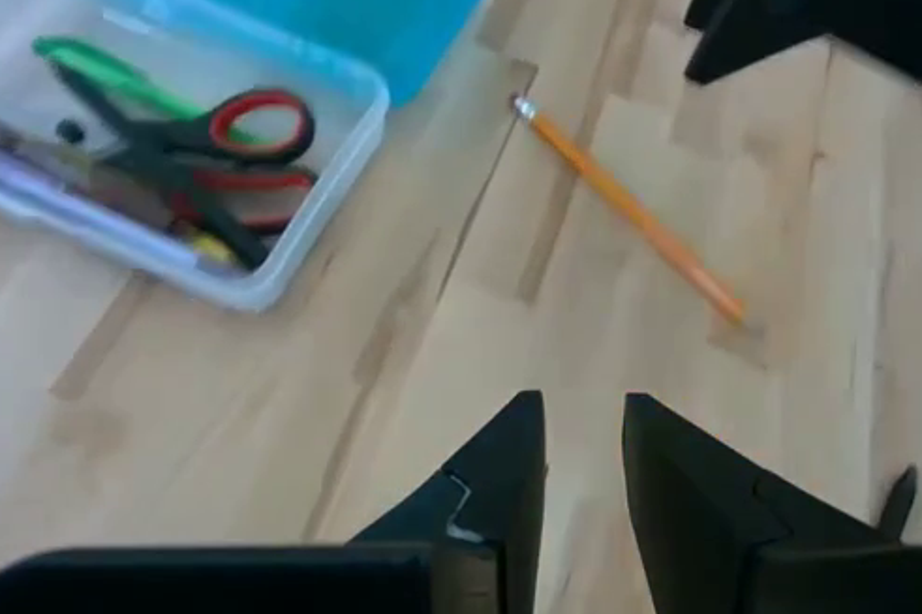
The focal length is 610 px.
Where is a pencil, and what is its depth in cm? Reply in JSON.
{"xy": [628, 209], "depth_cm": 34.5}
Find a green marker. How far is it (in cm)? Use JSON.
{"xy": [102, 70], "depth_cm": 30.5}
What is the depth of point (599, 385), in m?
0.30
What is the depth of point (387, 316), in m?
0.29
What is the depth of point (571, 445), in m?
0.28
